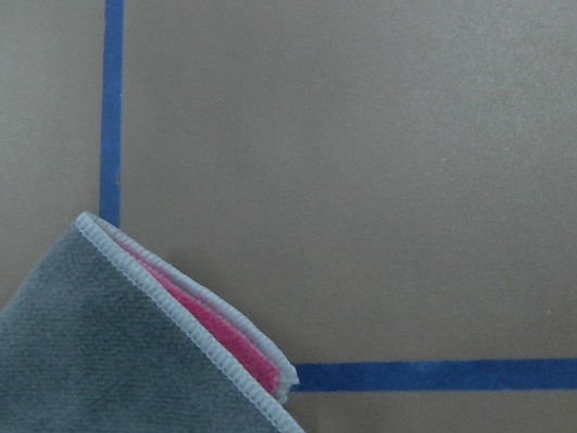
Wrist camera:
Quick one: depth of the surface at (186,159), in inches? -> 8.5 in
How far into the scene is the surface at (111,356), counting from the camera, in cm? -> 18.5 cm
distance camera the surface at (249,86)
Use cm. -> 21.7 cm
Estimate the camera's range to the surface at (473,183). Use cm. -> 19.0 cm
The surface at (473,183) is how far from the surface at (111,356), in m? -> 0.149 m
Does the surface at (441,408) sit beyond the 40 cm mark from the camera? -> no
